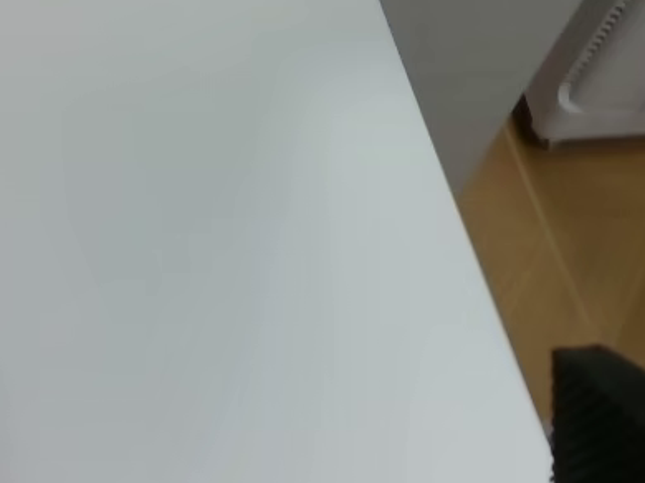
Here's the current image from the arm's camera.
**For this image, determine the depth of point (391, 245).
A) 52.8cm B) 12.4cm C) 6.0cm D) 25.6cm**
A)

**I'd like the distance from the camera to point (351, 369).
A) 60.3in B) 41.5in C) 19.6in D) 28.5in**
C)

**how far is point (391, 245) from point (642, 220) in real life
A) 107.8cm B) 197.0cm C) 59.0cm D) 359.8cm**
A)

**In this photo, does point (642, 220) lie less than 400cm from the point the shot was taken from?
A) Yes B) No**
A)

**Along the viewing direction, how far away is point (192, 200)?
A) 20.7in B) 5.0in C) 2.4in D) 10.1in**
A)

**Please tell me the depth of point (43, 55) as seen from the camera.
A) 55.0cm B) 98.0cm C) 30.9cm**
A)

